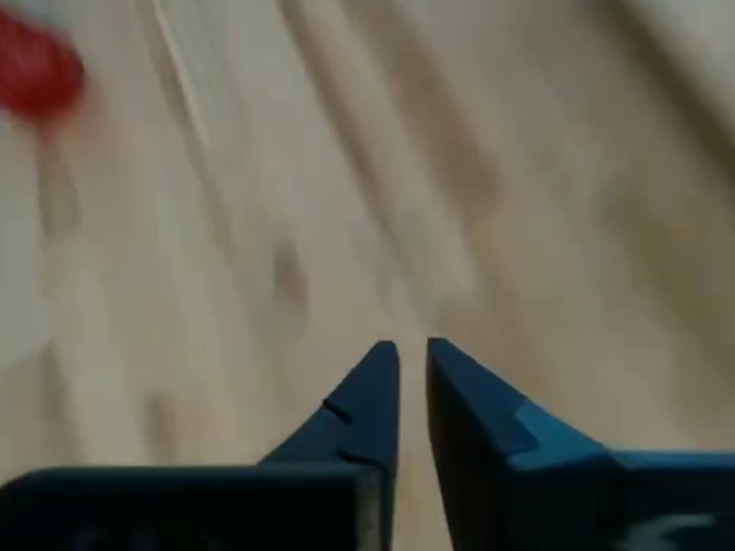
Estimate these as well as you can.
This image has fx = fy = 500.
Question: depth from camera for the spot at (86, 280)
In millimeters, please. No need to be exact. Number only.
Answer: 327

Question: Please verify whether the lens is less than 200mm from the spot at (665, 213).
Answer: No.

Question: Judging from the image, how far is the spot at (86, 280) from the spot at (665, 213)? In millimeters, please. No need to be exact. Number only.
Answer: 375

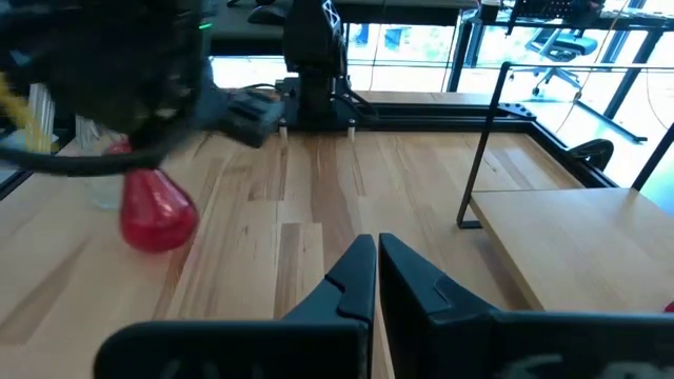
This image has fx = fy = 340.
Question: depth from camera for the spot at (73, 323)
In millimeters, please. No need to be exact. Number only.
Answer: 269

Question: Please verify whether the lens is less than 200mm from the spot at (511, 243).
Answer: No.

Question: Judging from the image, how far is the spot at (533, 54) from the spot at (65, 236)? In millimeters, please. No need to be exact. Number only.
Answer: 3704

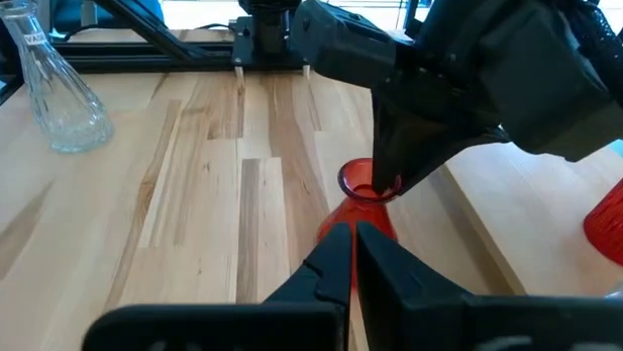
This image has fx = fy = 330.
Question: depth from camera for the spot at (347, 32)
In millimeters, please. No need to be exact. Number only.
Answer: 133

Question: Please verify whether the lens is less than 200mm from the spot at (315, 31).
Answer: Yes.

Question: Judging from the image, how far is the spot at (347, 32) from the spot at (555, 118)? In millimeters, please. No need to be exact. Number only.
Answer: 88

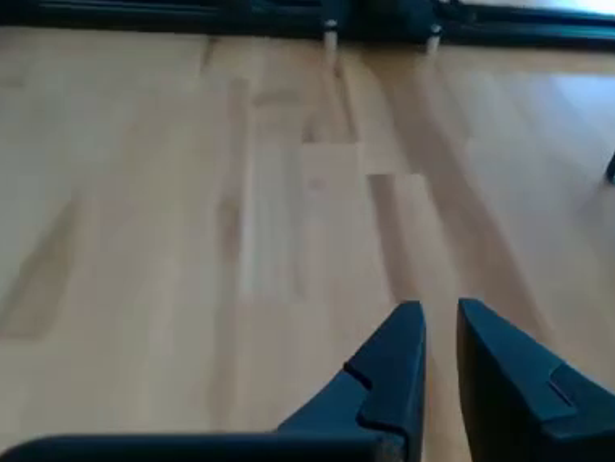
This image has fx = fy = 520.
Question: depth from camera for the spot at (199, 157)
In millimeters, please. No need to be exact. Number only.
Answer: 399

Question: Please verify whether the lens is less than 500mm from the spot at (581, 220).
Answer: Yes.

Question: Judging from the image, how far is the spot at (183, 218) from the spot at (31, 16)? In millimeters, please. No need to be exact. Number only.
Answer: 313

